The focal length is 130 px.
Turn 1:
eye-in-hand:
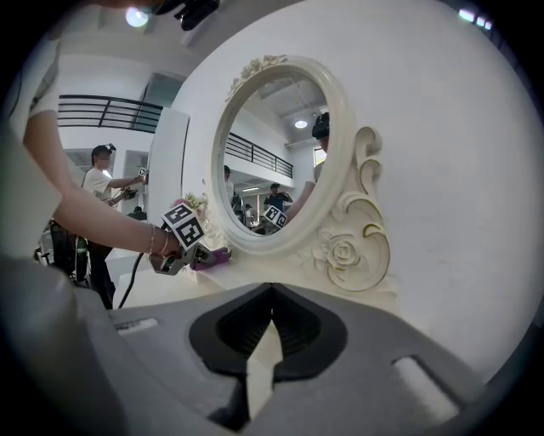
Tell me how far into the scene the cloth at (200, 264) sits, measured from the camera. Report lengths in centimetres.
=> 32.8 cm
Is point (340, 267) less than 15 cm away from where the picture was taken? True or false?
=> false
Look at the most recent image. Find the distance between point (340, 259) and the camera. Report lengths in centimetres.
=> 20.9 cm
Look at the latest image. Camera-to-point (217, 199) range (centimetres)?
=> 48.2 cm
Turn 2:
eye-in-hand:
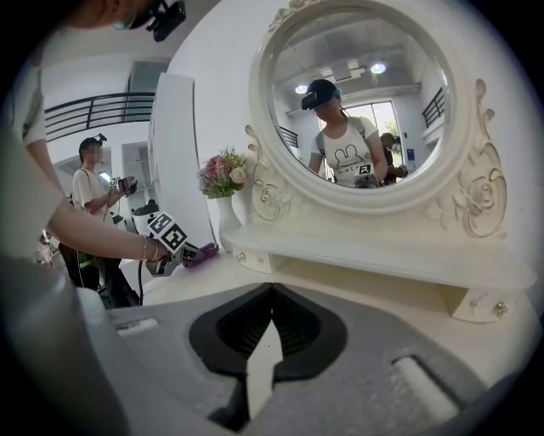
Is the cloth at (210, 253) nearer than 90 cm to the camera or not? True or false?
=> true
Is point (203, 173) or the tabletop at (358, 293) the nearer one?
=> the tabletop at (358, 293)
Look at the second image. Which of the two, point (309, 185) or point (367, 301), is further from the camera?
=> point (309, 185)
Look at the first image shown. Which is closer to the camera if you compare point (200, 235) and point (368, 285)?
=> point (368, 285)
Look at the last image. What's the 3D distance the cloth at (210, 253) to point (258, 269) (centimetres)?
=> 21.7 cm
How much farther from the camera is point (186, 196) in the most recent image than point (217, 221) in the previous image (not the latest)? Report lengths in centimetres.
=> 23.2 cm
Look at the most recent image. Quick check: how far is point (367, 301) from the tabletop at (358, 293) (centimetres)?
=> 2.6 cm
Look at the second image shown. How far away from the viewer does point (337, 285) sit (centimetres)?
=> 23.6 cm
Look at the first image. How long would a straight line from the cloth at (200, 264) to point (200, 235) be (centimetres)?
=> 11.2 cm
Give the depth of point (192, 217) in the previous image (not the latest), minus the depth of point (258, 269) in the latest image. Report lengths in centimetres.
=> -6.7 cm
